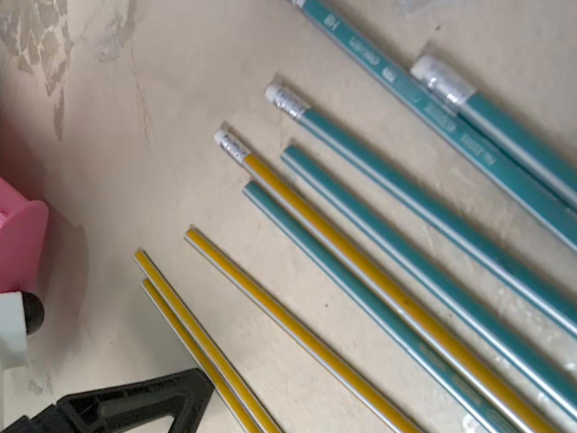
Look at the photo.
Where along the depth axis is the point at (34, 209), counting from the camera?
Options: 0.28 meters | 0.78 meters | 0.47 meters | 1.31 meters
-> 0.28 meters
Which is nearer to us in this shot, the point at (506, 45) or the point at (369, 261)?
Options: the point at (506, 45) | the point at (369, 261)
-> the point at (506, 45)
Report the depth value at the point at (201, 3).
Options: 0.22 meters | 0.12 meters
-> 0.22 meters
